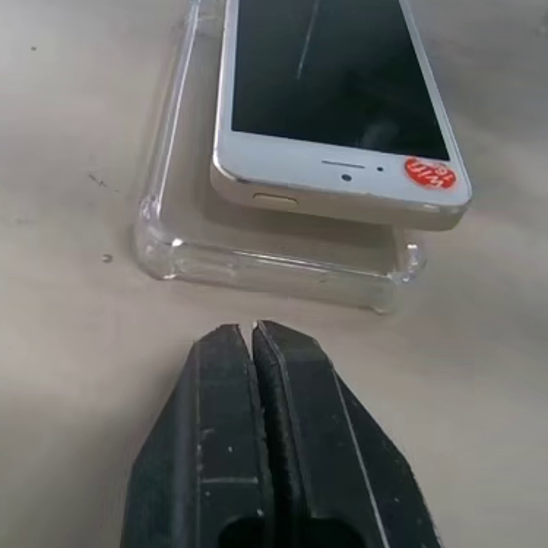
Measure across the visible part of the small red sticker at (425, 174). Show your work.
Real size ~ 1.0 cm
Opposite edges: (405, 169), (454, 181)
Apparent size = sqrt((454 - 405)**2 + (181 - 169)**2) = 50 px
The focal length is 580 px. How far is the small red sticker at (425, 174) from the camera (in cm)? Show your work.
Distance from the camera = focal length * real size / apparent size = 580 * 1.0 / 50 = 11.6 cm
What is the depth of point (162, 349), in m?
0.10
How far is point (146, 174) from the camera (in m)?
0.13
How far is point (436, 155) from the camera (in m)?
0.12
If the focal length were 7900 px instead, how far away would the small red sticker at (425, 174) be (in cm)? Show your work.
Distance from the camera = focal length * real size / apparent size = 7900 * 1.0 / 50 = 158.0 cm
